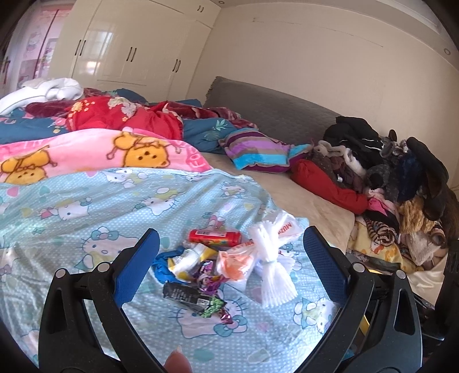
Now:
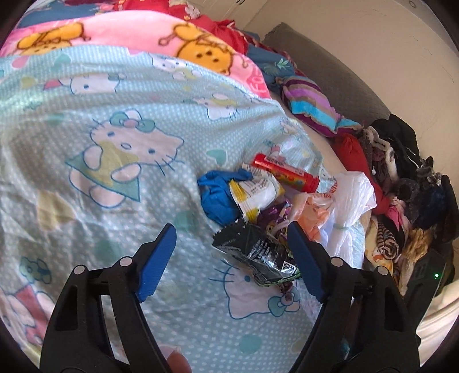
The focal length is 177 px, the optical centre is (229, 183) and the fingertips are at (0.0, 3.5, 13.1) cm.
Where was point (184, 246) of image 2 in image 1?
[149, 301]
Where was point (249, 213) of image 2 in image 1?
[180, 275]
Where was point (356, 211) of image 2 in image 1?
[272, 248]
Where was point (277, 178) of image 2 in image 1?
[207, 244]
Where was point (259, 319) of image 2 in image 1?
[207, 339]
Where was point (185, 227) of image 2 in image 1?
[148, 291]
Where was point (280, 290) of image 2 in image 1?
[220, 319]
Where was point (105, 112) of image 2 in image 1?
[86, 232]
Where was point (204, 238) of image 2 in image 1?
[161, 295]
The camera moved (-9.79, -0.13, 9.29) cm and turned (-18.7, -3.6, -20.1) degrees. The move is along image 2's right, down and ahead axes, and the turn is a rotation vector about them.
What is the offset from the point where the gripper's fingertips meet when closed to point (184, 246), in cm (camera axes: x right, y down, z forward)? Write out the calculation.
In image 1: (149, 301)
Lens distortion: too large to triangulate
Estimated depth ≈ 13.3 cm
Right of the camera ≈ -3.6 cm
Down from the camera ≈ 5.1 cm
Offset = (right, down, depth) - fingertips = (-3.6, 5.1, 13.3) - (0.0, 3.5, 13.1) = (-3.6, 1.6, 0.2) cm
Between the fingers? maybe
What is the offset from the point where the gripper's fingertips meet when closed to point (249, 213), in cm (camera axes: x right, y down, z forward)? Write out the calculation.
In image 1: (180, 275)
Lens distortion: too large to triangulate
Estimated depth ≈ 14.8 cm
Right of the camera = (x - centre x) × depth / focal length = (249 - 229) × 14.8 / 177 = 1.7 cm
Down from the camera = (y - centre y) × depth / focal length = (213 - 183) × 14.8 / 177 = 2.5 cm
Offset = (right, down, depth) - fingertips = (1.7, 2.5, 14.8) - (0.0, 3.5, 13.1) = (1.7, -1.0, 1.7) cm
Between the fingers? no
